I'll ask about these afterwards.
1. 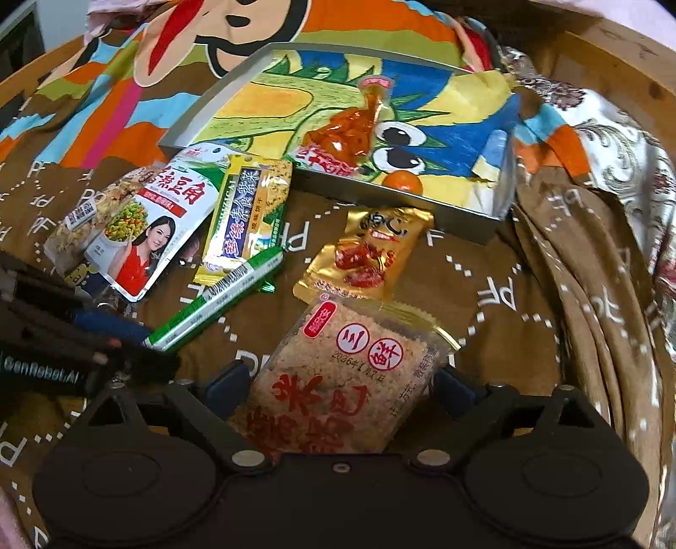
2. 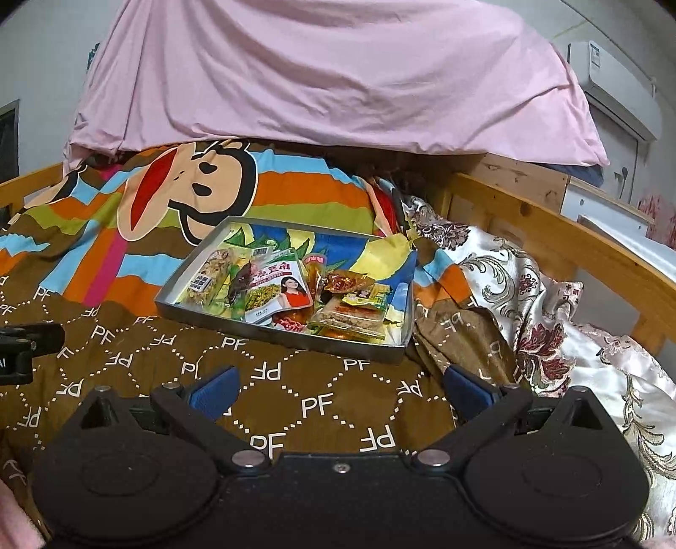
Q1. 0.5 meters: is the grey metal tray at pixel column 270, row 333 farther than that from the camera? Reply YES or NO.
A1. NO.

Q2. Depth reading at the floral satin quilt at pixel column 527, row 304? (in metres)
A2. Approximately 0.336 meters.

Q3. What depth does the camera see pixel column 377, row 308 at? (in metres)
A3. Approximately 0.387 meters.

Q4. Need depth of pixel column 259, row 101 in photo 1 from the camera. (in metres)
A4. Approximately 0.340 meters.

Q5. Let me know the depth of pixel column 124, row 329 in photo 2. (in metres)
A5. Approximately 0.361 meters.

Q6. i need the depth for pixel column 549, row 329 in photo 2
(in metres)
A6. Approximately 0.283 meters.

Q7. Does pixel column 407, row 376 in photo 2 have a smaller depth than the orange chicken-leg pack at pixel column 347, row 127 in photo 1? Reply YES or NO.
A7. NO.

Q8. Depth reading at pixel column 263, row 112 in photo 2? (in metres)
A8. Approximately 0.680 meters.

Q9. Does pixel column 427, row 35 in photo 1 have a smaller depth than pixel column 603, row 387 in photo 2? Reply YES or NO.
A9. NO.

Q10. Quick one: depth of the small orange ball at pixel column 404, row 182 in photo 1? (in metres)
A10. Approximately 0.233 meters.

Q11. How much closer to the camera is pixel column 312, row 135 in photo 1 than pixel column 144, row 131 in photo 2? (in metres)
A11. 0.423 meters.

